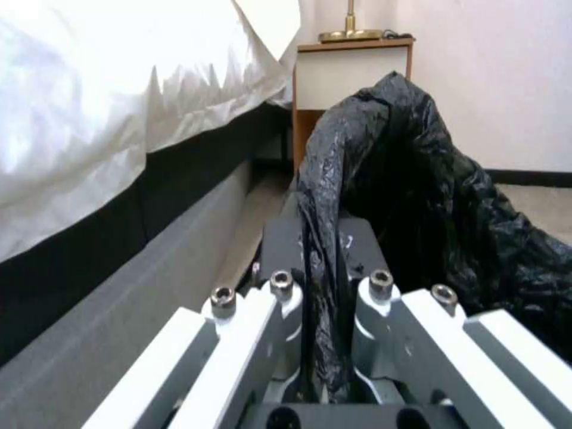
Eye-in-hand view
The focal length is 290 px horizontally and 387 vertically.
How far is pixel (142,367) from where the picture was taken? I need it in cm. Close to 6.7cm.
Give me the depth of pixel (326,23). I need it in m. Pixel (326,23) sits about 1.247m away.
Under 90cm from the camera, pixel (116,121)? Yes.
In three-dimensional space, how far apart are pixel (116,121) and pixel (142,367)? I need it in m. That's roughly 0.360m.
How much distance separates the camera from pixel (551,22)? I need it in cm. About 103.4cm.
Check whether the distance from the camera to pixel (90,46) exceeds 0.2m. Yes.
